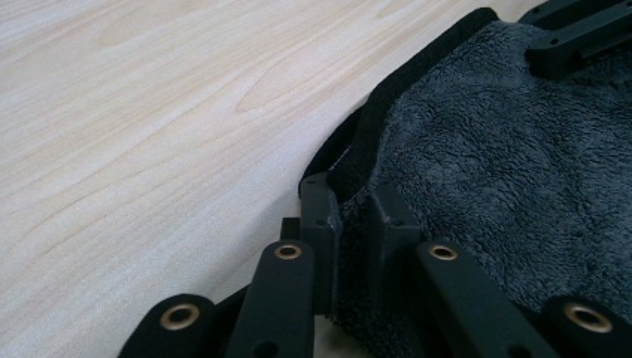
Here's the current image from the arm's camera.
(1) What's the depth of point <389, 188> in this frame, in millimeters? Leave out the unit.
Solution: 93
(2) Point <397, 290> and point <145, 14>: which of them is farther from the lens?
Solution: point <145, 14>
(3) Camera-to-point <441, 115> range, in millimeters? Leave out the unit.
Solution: 129
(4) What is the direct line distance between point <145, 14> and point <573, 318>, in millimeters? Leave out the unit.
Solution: 198
